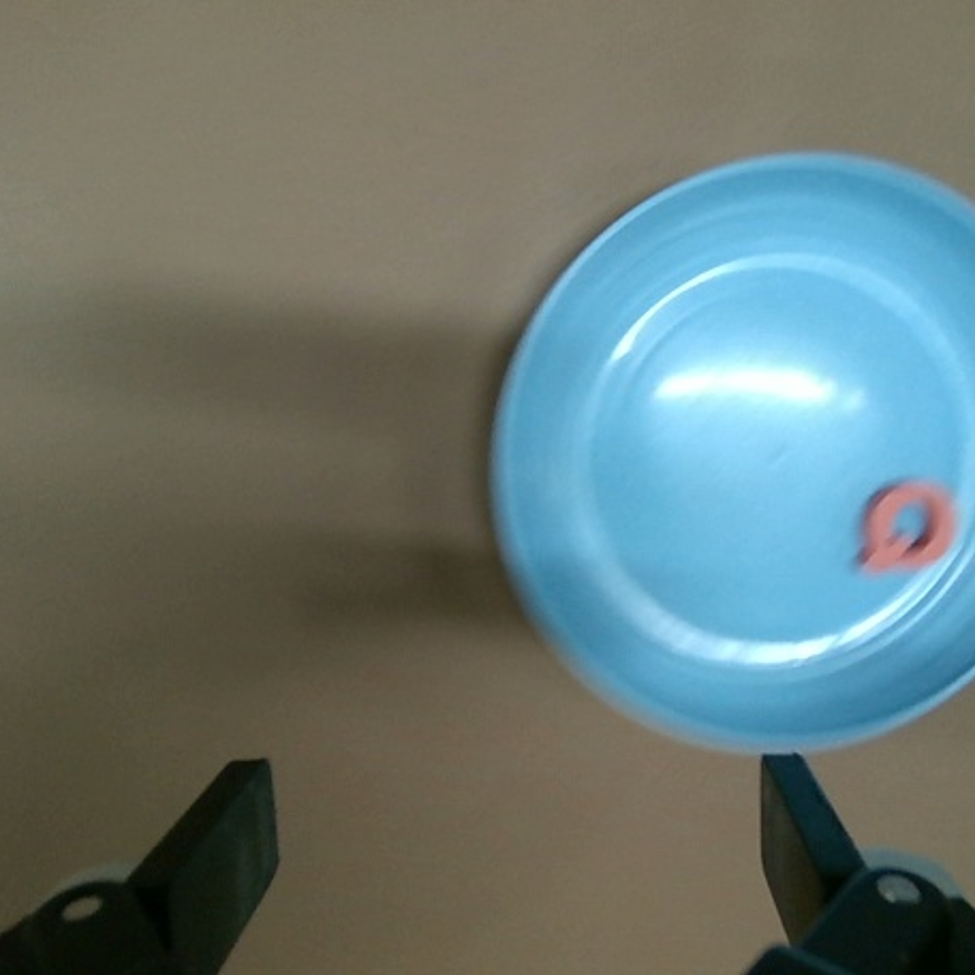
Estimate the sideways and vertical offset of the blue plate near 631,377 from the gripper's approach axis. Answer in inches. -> right: 1.3 in, up: 3.0 in
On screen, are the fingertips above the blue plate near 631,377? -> no
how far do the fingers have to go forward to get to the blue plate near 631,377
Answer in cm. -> 13.2 cm
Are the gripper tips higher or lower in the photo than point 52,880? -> higher
